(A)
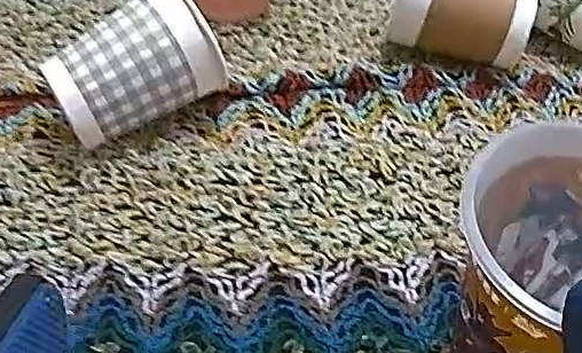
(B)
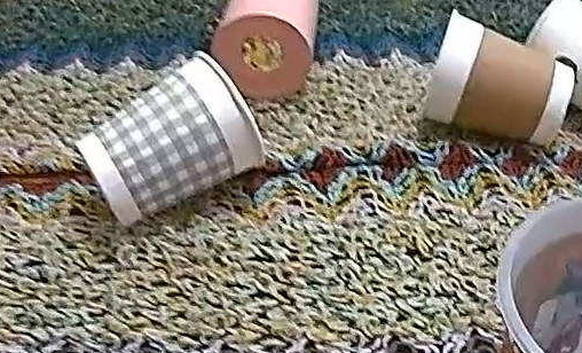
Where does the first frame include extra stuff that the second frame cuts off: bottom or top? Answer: bottom
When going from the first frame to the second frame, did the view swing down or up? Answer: up
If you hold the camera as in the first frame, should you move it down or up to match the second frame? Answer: up
